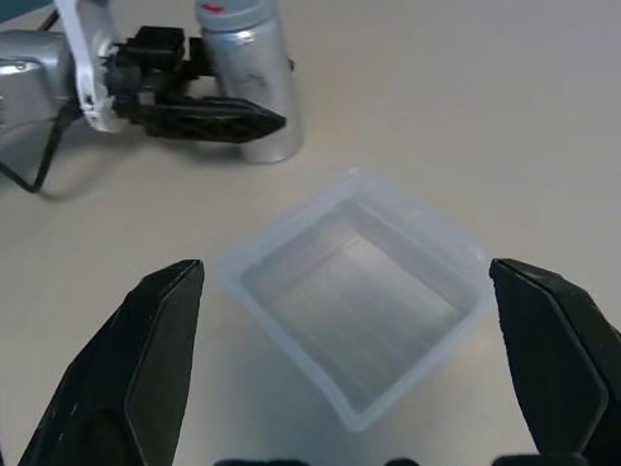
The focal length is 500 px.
the point at (476,295) range from camera: 27 cm
estimated depth of the box at (354,313): 28 cm
the point at (448,101) z-depth: 41 cm
the point at (228,285) ↔ the box at (354,313) distance: 8 cm
depth at the point at (228,285): 31 cm
lens-to-point at (67,334) distance: 31 cm
the point at (586,90) depth: 39 cm
